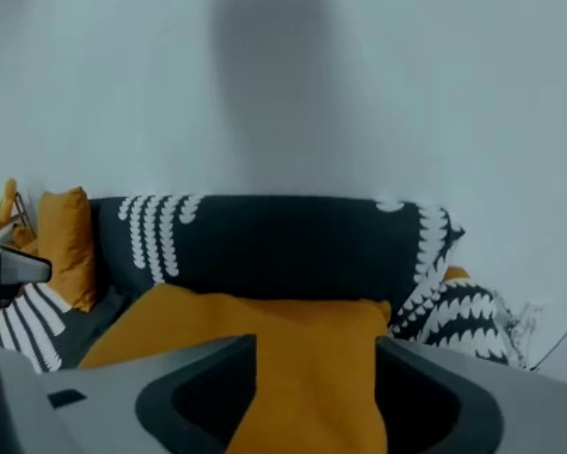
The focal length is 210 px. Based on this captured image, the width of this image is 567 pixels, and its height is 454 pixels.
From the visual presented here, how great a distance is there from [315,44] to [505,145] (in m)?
0.336

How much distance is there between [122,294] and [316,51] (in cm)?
80.0

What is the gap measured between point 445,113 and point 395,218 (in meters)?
0.180

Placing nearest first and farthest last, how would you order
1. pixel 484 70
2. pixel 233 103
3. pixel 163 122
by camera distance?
pixel 484 70 < pixel 233 103 < pixel 163 122

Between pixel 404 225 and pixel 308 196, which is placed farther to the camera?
pixel 308 196

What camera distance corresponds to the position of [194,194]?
47.8cm

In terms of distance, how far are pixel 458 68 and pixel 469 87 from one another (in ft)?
0.109

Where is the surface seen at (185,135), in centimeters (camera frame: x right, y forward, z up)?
(-20.9, 42.5, 19.2)

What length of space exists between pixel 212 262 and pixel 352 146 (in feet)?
1.097

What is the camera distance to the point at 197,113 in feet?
1.291

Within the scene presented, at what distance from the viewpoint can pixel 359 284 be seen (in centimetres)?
31.8

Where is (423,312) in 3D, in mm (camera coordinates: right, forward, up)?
(214, 270, -134)

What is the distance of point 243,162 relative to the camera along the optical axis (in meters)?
0.401

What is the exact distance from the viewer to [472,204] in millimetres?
270

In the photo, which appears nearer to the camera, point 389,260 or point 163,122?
point 389,260

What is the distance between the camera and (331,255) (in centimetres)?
33.2

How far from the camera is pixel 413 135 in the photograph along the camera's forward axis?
0.891 feet

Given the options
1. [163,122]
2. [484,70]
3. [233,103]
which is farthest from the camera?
[163,122]

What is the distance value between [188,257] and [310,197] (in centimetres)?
28.5

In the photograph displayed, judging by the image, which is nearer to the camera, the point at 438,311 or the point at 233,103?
the point at 438,311

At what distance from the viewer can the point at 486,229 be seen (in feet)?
0.891

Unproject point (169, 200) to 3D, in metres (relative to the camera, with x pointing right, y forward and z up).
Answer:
(-0.263, 0.470, 0.062)

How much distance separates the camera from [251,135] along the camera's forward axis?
37.2 centimetres
